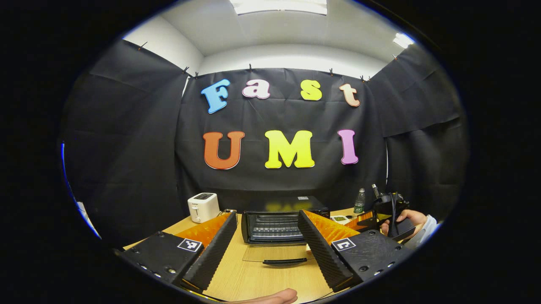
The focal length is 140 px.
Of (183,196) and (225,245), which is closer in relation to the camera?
(225,245)

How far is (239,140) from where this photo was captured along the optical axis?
35.67 inches

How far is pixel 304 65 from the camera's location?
1035 mm

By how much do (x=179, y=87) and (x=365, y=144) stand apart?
63.35 inches

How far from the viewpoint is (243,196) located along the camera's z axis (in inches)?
33.05

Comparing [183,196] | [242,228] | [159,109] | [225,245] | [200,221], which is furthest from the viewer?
[183,196]

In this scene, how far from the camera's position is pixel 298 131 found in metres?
0.927

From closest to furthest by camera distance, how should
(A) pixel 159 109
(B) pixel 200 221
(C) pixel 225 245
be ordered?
(C) pixel 225 245 → (B) pixel 200 221 → (A) pixel 159 109

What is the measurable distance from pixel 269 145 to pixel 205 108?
622 millimetres

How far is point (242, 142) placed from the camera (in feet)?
2.969

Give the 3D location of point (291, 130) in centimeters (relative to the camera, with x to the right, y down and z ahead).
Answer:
(16.1, -20.0, 93.6)

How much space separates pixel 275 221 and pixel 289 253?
23.7cm

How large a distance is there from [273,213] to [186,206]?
0.834m

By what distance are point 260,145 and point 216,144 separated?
0.315 metres

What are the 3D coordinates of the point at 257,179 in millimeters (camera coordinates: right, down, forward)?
(-72, 181, 859)

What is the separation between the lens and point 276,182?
2.802 feet

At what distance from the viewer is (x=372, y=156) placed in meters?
0.811

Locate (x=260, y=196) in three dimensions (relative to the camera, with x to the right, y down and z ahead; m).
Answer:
(-0.054, 0.310, 0.839)

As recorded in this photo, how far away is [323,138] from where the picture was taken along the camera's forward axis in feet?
2.972

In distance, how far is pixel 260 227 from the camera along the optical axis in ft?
1.768

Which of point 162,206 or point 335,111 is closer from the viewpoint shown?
point 162,206

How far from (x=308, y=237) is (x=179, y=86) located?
1.305 m

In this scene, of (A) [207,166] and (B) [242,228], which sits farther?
(A) [207,166]
